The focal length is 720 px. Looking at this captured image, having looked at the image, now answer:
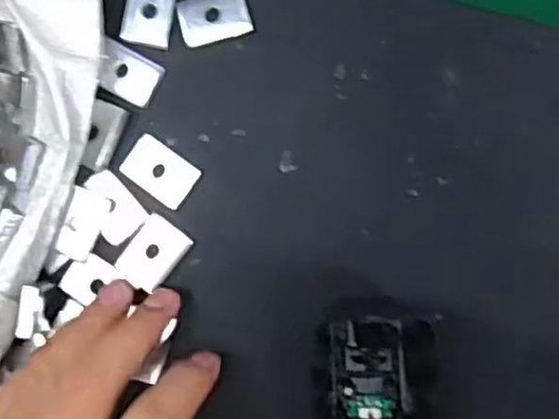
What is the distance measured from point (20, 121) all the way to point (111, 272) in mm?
71

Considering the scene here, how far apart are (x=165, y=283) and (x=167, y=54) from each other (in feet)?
0.310

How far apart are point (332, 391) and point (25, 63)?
173mm

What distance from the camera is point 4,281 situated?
0.266 metres

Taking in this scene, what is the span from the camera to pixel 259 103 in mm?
293

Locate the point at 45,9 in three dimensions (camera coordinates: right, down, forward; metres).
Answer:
(-0.089, -0.075, 0.261)

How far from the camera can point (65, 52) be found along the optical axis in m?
0.266

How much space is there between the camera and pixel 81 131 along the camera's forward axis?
27.3cm

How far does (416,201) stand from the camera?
0.291 m

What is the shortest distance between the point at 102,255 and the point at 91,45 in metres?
0.085

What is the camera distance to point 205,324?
0.297m

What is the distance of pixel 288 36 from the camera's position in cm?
29.0

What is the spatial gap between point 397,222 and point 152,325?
10.4 cm

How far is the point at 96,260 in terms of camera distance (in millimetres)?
292

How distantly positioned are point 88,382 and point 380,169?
13.7 cm

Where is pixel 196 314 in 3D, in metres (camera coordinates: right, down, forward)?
(-0.034, 0.042, 0.297)

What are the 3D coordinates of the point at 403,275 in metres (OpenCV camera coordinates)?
(0.049, 0.026, 0.293)

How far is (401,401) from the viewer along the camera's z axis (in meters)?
0.285
